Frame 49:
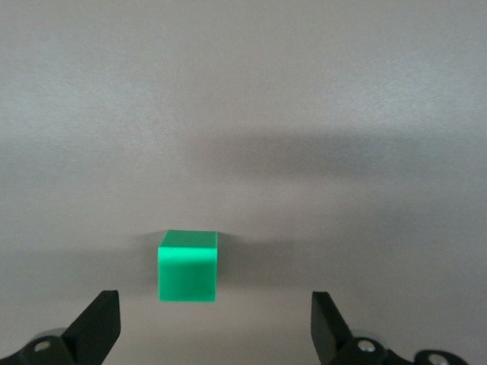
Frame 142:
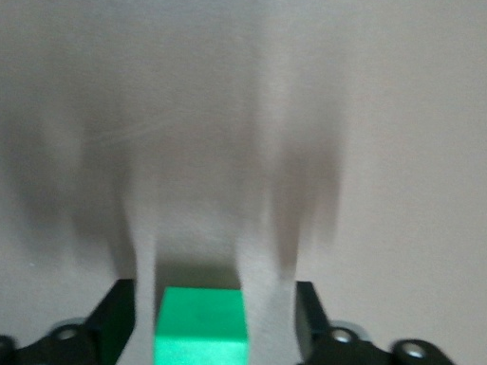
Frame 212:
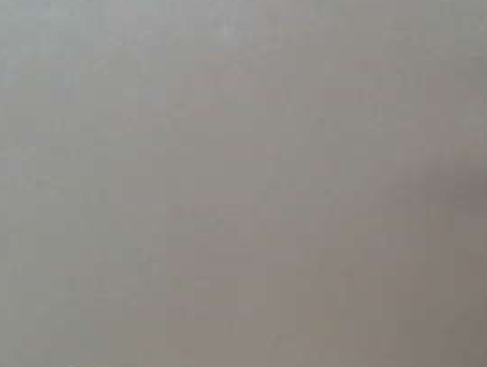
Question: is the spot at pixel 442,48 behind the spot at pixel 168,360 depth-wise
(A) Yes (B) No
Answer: (B)

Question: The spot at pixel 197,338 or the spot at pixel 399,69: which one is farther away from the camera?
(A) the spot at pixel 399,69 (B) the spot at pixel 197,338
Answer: (B)

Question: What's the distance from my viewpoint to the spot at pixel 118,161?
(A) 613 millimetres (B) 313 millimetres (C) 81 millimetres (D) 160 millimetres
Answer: (A)

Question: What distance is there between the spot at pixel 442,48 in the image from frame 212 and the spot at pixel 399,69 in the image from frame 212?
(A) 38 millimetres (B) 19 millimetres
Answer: (A)

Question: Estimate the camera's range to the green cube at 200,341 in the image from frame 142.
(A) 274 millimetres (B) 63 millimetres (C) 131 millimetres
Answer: (C)

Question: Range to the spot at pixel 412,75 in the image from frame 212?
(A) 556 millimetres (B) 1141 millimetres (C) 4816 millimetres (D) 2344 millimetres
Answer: (A)

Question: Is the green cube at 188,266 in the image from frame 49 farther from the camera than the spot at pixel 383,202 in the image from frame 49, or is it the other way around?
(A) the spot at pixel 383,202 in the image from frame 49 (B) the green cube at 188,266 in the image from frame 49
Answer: (A)

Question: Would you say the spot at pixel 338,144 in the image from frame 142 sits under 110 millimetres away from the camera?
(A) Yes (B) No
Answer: (B)

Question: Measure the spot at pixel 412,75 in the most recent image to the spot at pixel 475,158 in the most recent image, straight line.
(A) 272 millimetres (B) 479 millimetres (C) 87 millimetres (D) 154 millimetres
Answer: (C)

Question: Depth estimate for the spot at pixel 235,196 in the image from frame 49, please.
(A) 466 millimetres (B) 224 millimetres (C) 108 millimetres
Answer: (B)

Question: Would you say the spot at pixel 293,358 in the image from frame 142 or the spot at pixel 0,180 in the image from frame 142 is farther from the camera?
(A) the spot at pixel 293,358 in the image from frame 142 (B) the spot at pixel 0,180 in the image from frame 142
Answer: (A)

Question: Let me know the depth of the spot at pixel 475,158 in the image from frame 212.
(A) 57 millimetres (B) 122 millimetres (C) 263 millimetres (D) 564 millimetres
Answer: (D)

